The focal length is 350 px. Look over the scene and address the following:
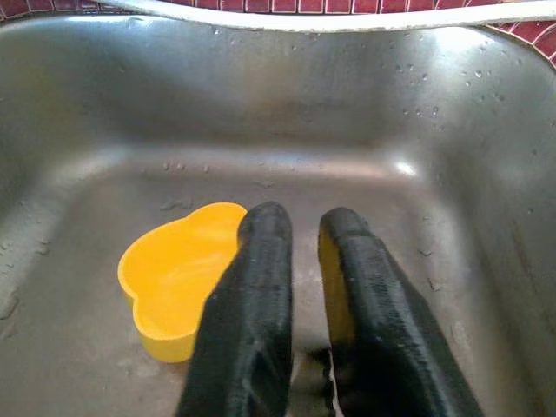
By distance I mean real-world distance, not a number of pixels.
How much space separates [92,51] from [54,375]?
239 millimetres

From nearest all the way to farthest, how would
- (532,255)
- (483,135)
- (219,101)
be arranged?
1. (532,255)
2. (483,135)
3. (219,101)

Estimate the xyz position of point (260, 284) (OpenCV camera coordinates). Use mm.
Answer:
(-3, 14, 62)

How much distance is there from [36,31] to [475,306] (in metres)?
0.376

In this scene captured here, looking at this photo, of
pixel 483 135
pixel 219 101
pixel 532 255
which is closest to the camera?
pixel 532 255

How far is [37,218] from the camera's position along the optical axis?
0.309 metres

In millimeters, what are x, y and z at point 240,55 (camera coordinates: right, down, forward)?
(-27, -113, 261)

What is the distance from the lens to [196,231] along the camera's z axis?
0.249 m

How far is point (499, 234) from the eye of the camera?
0.218 metres

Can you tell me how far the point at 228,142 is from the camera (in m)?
0.332

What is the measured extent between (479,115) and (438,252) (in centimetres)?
10.4

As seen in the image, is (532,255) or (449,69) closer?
(532,255)

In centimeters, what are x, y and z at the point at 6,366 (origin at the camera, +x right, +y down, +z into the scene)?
(-18.7, 11.2, 24.0)

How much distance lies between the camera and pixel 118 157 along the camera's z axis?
13.35 inches

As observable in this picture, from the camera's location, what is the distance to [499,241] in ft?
0.711

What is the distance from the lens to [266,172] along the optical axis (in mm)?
337

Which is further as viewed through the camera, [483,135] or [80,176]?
[80,176]

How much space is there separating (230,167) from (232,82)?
85 mm

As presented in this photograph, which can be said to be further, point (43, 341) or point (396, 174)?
point (396, 174)

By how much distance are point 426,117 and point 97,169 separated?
0.303m

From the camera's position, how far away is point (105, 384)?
22.8cm

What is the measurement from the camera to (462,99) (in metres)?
0.239

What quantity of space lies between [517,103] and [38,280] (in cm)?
36.8
